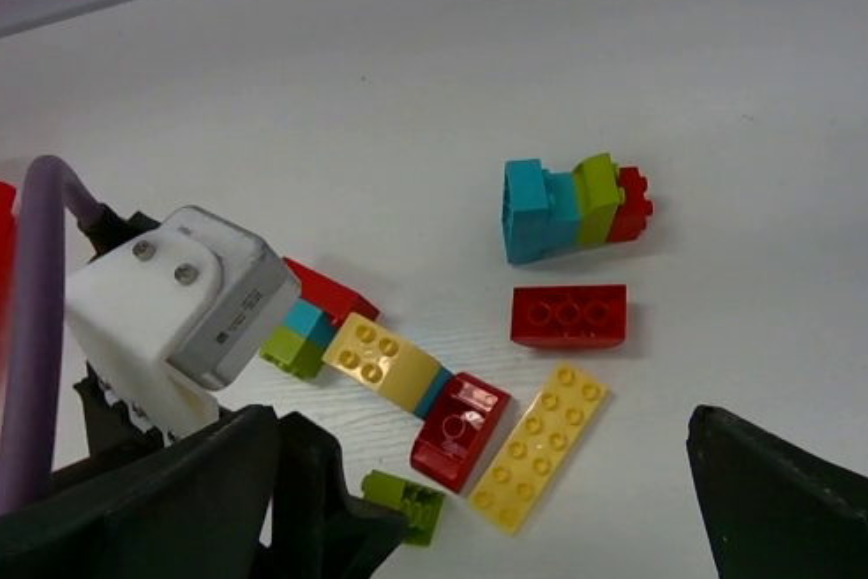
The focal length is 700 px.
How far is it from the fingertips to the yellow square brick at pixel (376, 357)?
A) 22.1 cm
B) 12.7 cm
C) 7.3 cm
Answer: A
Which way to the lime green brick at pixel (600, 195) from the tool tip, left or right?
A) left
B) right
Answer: B
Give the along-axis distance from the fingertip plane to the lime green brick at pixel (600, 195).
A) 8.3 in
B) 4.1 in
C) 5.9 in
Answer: A
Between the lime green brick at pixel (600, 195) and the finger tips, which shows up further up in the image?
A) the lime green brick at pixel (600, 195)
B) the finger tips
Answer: A
